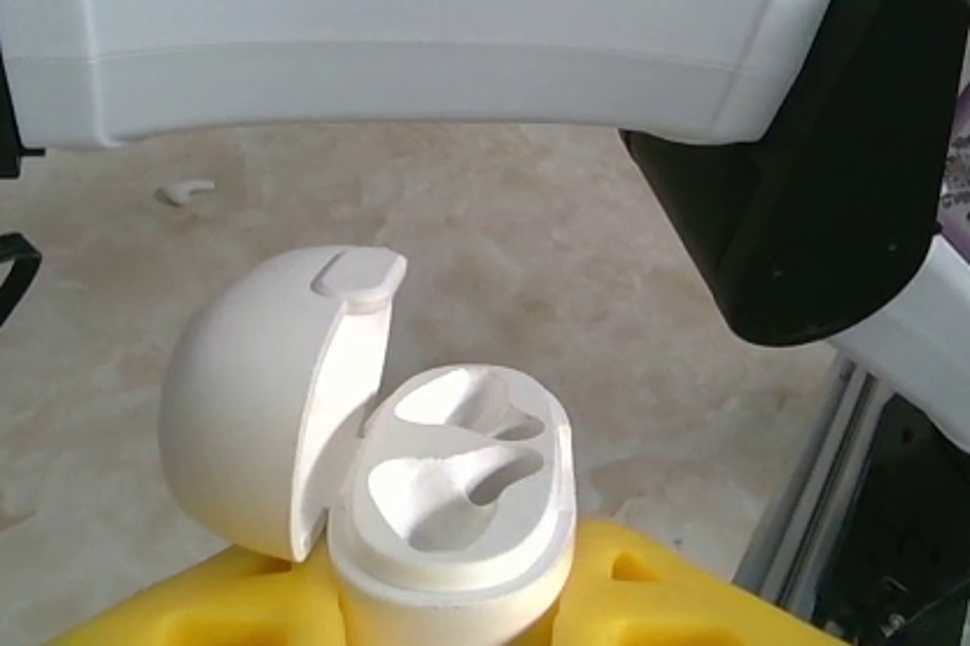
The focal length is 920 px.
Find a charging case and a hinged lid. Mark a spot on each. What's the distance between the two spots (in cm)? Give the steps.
Charging case: at (441, 621), depth ≈ 7.0 cm
Hinged lid: at (259, 402), depth ≈ 7.0 cm
Offset across the image ≈ 2.2 cm
Depth offset = 7.0 − 7.0 = 0.0 cm
Straight-line distance = √(offset across the image² + depth offset²) = √(2.2² + 0.0²) = 2.2 cm
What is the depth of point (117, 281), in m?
0.498
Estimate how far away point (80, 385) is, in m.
0.443
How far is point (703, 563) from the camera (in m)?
0.469
